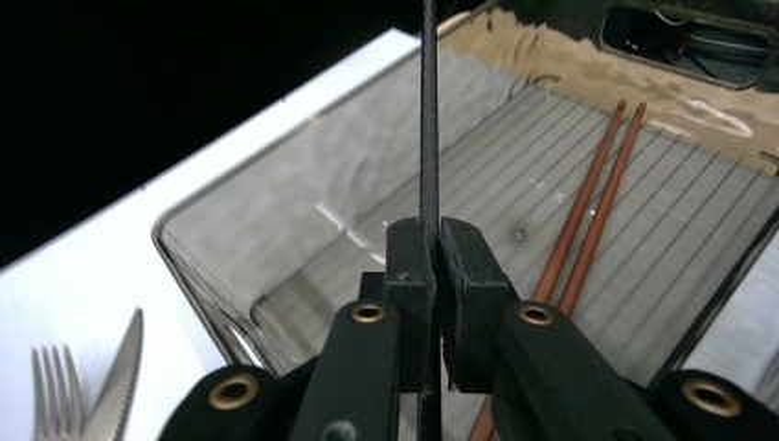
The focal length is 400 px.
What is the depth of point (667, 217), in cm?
19.9
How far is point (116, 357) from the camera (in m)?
0.20
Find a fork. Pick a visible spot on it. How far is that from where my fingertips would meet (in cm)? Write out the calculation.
Where the fingertips would meet: pixel (420, 244), depth ≈ 11.2 cm
Fork: pixel (57, 394), depth ≈ 18.3 cm
Ahead = object depth - fingertip depth = 18.3 - 11.2 = 7.1 cm
Right of the fingertips ≈ -16.2 cm
Down from the fingertips ≈ 7.4 cm
Total distance = sqrt(ahead^2 + right^2 + down^2) = sqrt(7.1^2 + (-16.2)^2 + 7.4^2) = 19.2 cm
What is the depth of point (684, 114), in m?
0.23
